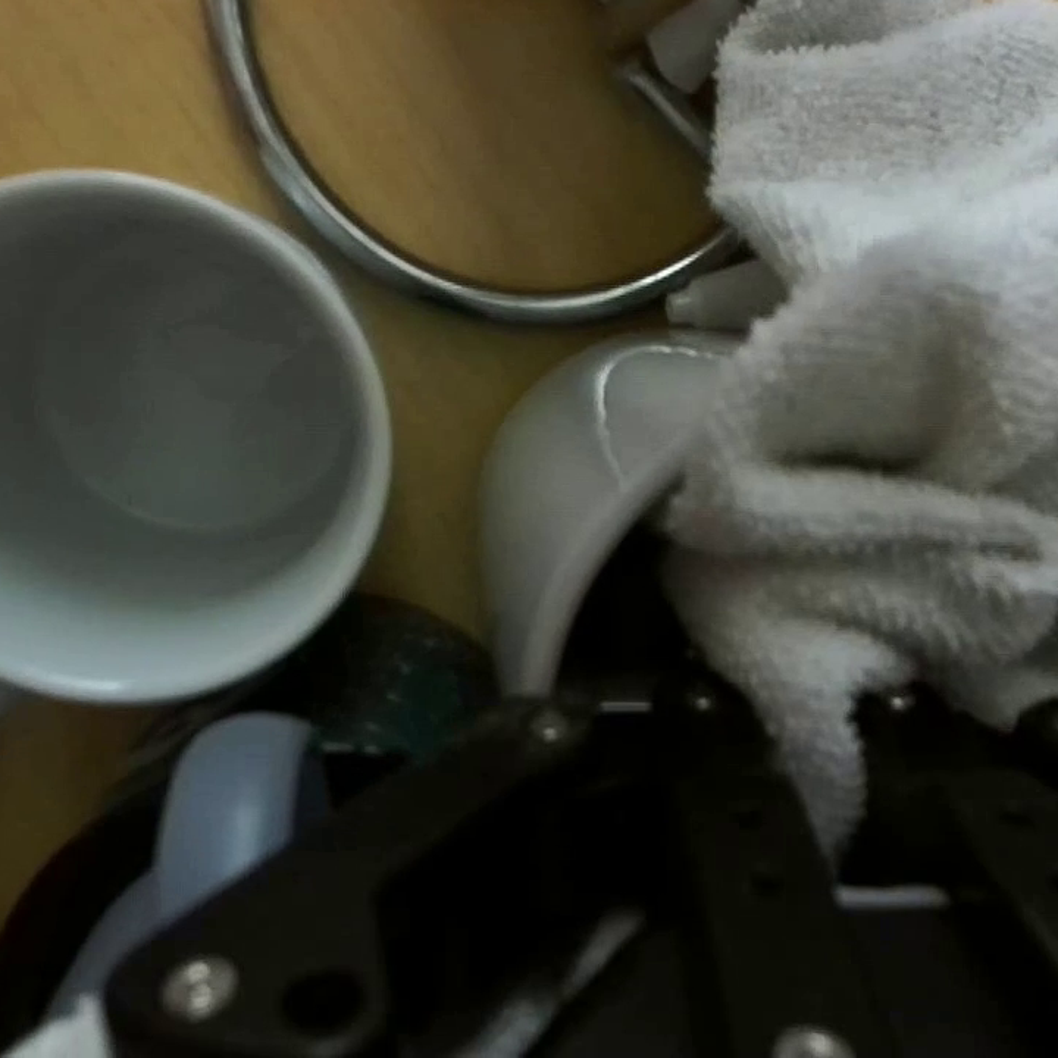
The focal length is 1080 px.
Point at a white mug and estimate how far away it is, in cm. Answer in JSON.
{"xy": [99, 416], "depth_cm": 22.4}
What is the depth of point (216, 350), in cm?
22.6
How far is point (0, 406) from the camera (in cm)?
20.0
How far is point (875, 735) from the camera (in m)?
0.12
